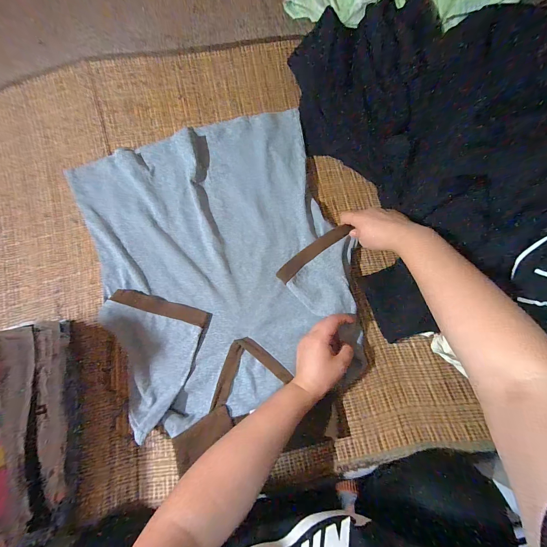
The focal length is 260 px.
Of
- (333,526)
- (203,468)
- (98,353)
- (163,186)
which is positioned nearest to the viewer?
(333,526)

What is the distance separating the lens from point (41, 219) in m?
0.478

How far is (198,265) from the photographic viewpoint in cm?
45.2

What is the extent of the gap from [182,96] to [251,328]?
44.2 cm

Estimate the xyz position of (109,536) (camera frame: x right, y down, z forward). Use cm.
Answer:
(-20.6, 33.1, 33.0)

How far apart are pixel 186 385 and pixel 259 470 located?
15.9cm

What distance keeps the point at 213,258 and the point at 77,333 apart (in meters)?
0.256

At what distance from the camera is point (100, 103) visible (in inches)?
18.93

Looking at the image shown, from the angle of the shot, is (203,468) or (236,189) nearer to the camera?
(203,468)

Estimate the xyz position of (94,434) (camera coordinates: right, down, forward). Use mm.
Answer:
(-261, 234, 383)

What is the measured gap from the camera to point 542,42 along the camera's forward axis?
365 millimetres

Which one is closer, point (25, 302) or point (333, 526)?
point (333, 526)

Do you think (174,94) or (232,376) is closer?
(232,376)

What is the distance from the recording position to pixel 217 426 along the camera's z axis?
15.00 inches

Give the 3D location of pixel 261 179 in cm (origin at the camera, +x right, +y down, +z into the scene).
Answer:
(-2.2, -17.3, 48.4)

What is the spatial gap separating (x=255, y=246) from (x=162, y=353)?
0.761 feet

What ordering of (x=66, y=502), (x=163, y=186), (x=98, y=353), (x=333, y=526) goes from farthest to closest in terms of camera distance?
(x=163, y=186) > (x=98, y=353) > (x=66, y=502) > (x=333, y=526)

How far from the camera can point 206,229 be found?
0.464 metres

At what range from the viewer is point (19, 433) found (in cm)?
30.5

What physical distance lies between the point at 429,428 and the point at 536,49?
54.4 cm

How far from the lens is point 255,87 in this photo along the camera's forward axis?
0.499m

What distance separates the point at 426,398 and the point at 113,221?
1.888 ft

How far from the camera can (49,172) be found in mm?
481
